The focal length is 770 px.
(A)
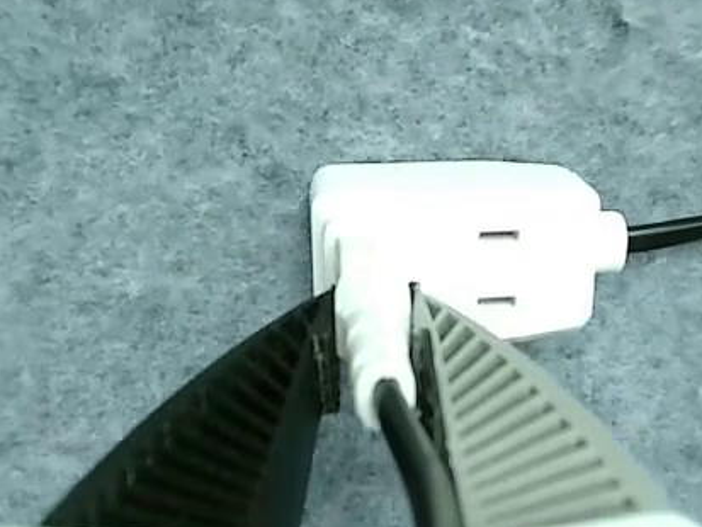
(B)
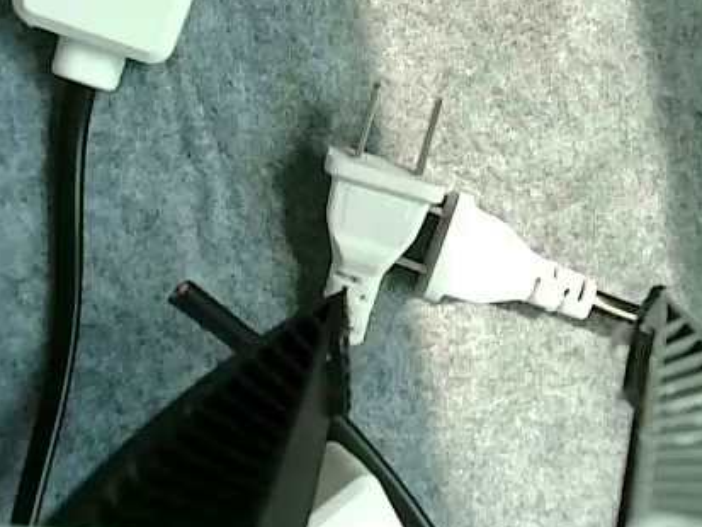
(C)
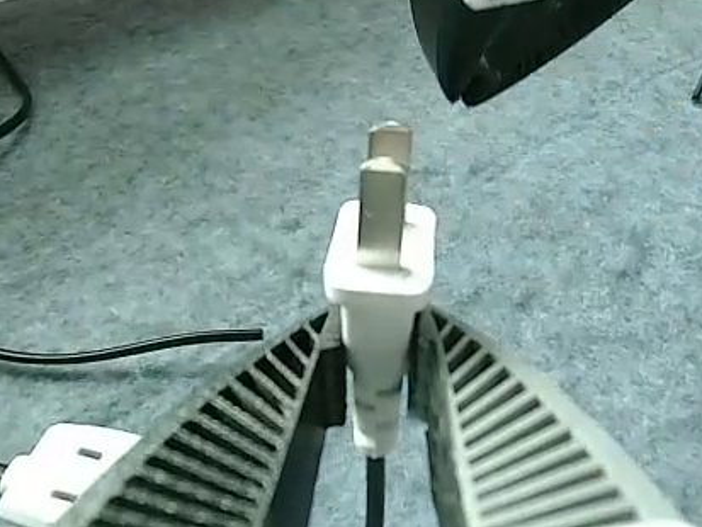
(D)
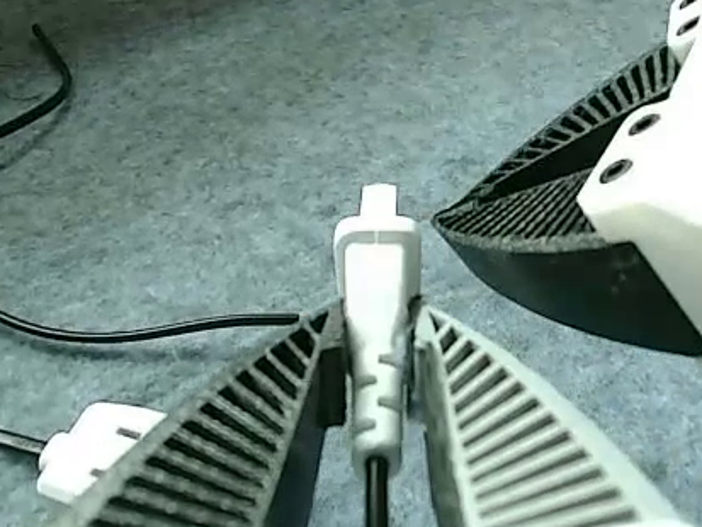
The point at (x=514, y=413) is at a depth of 4 inches.
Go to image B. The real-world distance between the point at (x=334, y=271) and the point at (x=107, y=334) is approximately 2 inches.
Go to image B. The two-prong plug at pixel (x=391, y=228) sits 6 inches from the camera.
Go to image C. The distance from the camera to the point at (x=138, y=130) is 14 inches.
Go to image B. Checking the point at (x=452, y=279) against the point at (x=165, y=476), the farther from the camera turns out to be the point at (x=452, y=279).
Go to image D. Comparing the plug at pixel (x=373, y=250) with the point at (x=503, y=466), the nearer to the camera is the point at (x=503, y=466).
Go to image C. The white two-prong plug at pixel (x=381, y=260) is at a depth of 5 inches.
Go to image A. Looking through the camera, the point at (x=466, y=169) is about 5 inches away.
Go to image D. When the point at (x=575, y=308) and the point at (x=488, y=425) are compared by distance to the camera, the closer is the point at (x=488, y=425).
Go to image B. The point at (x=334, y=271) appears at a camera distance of 6 inches.
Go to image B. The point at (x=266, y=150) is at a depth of 6 inches.
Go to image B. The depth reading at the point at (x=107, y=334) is 6 inches.
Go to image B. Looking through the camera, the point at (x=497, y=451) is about 7 inches away.
